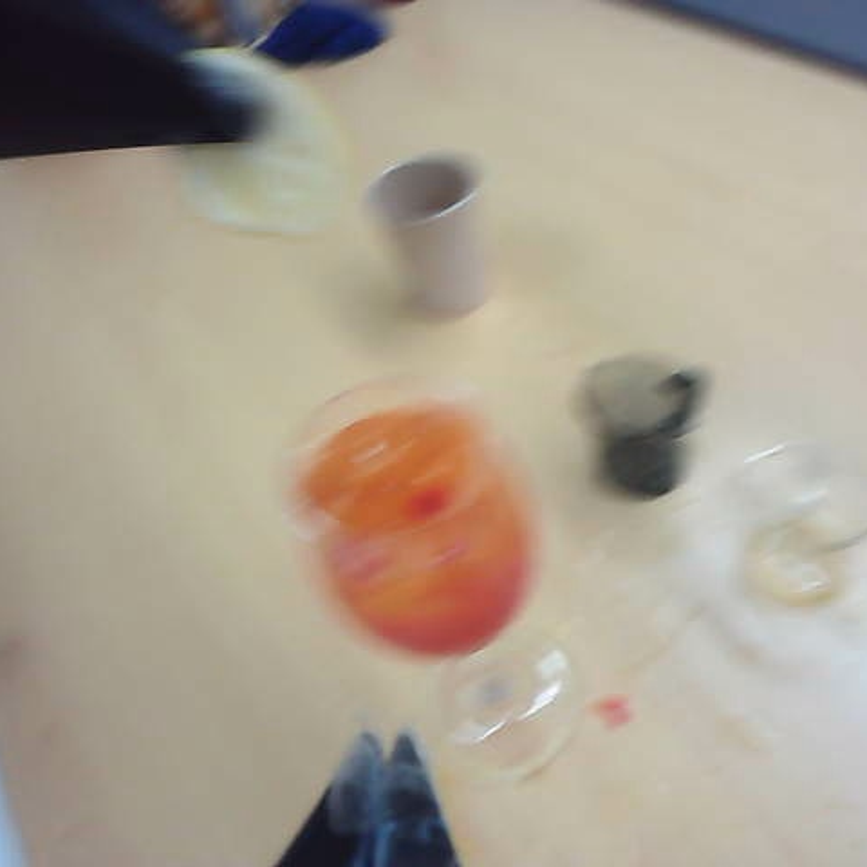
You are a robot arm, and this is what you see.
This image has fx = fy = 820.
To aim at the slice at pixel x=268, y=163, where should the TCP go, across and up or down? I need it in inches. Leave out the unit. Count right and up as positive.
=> [-1.8, 1.2]
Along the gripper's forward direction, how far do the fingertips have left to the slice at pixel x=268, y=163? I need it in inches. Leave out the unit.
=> 6.1
